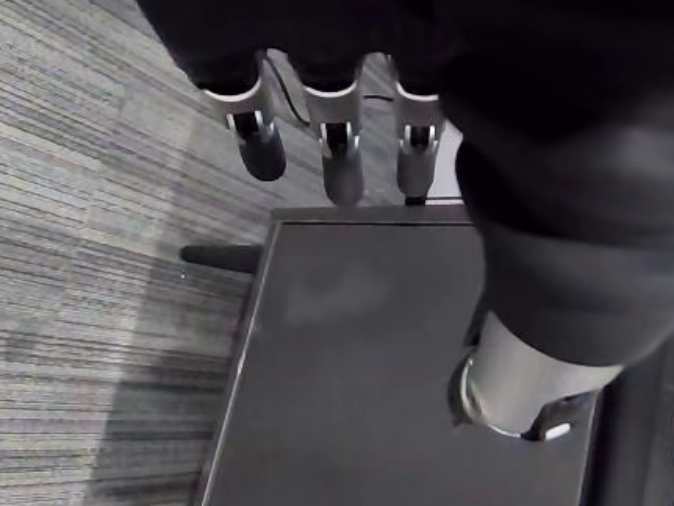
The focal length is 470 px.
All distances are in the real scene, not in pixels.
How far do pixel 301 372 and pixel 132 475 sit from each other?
303 mm

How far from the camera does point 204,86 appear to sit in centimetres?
12.5

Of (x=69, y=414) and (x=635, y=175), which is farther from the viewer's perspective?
(x=69, y=414)

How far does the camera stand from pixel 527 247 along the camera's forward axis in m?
0.07

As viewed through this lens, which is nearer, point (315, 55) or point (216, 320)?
point (315, 55)

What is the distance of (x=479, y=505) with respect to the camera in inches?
10.54

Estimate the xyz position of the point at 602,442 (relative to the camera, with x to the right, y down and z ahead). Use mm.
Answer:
(139, 100, 228)

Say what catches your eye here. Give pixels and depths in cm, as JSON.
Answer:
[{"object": "dark flat panel", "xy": [388, 414], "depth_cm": 32.8}]

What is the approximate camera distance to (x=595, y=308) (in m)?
0.07

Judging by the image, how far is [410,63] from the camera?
0.08 m

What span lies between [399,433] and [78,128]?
0.44 metres

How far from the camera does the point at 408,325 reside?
334mm

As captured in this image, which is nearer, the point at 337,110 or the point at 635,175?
the point at 635,175

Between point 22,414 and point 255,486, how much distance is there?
25.4 centimetres

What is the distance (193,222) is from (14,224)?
6.81 inches

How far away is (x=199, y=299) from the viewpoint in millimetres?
615

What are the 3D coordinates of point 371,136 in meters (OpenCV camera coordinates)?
(0.061, -0.200, 0.809)

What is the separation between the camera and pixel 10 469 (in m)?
0.49
